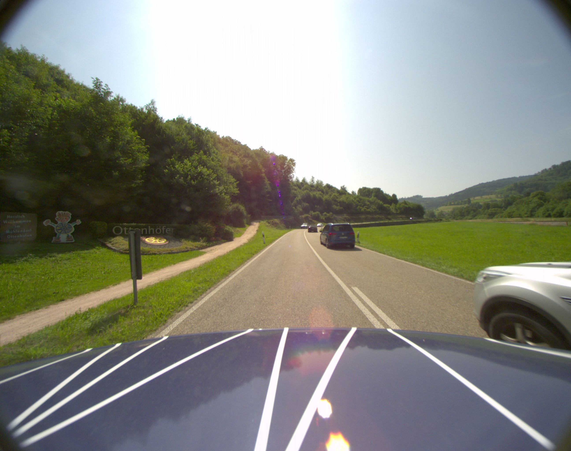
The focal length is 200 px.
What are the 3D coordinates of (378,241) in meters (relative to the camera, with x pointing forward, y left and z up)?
(22.50, -10.31, -1.50)

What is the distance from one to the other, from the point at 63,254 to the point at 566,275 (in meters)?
21.6

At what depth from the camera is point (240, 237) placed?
76.4 feet

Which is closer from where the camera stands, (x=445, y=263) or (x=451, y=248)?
(x=445, y=263)

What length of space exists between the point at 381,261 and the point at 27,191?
57.9ft

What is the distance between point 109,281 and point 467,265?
1498 cm

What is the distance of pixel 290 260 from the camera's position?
31.0 ft

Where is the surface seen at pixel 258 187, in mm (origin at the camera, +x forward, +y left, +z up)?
(58886, 8245, 11733)

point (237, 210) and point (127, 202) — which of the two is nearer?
point (127, 202)

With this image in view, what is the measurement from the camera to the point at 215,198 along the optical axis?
20.6m

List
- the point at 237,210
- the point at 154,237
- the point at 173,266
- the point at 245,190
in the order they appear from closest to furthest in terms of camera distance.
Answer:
the point at 173,266, the point at 154,237, the point at 237,210, the point at 245,190

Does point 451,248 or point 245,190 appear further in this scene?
point 245,190

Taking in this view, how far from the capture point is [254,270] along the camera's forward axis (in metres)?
7.65

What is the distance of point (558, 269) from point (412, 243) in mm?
10944

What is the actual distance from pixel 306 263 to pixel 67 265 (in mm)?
10214

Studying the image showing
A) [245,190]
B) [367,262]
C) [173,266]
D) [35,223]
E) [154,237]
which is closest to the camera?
[367,262]

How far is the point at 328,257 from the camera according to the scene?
1010cm

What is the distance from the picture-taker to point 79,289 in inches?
247

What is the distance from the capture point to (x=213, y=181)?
21.7 m

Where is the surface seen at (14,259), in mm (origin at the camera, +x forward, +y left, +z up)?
(8193, 11108, -1281)

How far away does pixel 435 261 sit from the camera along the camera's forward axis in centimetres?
969

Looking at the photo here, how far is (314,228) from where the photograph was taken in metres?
37.1

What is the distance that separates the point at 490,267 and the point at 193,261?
1417 cm
